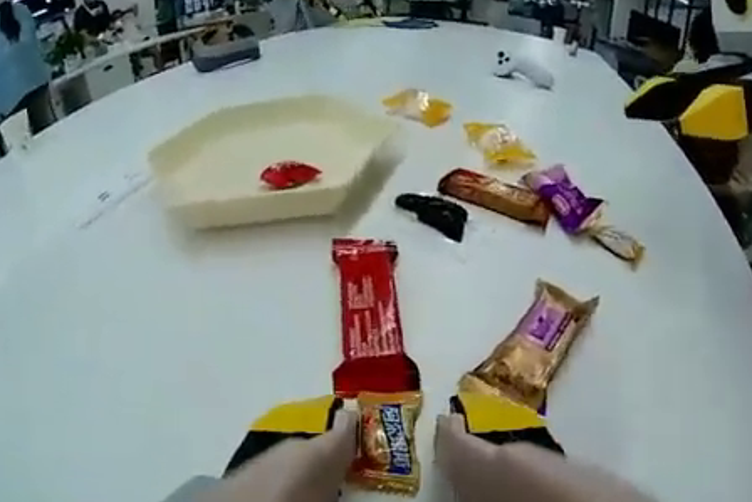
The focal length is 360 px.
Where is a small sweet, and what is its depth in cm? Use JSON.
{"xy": [516, 202], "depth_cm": 24.3}
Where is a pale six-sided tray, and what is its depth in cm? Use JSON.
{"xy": [210, 165], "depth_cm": 30.9}
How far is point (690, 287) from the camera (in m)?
0.185
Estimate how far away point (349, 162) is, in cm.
30.6
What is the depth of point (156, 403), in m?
0.134
